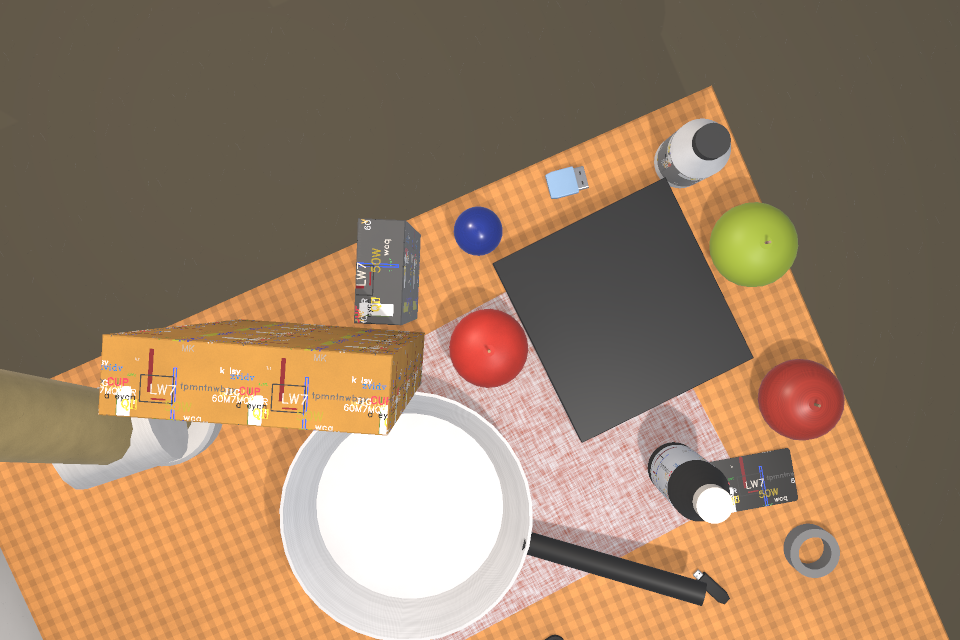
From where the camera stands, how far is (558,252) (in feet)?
2.676

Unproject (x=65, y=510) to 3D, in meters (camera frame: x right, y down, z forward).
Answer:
(-0.416, 0.191, 0.851)

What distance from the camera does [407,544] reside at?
2.776 feet

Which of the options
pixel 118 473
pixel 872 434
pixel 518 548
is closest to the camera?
pixel 118 473

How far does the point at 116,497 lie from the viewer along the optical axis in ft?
2.792

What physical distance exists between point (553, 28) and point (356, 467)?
1.206 metres

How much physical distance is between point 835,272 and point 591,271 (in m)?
1.142

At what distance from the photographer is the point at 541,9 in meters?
1.749

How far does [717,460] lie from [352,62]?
4.048 ft

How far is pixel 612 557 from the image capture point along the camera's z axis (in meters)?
0.798

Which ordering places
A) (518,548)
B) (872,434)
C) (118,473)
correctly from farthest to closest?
(872,434) → (518,548) → (118,473)

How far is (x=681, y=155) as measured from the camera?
749 mm

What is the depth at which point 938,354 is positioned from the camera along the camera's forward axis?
1.771 metres

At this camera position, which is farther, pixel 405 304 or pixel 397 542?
pixel 397 542

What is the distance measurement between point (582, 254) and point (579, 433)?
0.173m

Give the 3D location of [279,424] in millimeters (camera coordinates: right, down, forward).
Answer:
(-127, 66, 538)

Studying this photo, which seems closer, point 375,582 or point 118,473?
point 118,473

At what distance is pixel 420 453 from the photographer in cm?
84.3

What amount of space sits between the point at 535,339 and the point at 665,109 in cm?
26.2

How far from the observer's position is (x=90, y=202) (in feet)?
5.785

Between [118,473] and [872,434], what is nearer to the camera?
[118,473]

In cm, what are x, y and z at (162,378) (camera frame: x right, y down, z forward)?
(-20.1, 3.7, 53.7)

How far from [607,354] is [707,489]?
0.568 feet
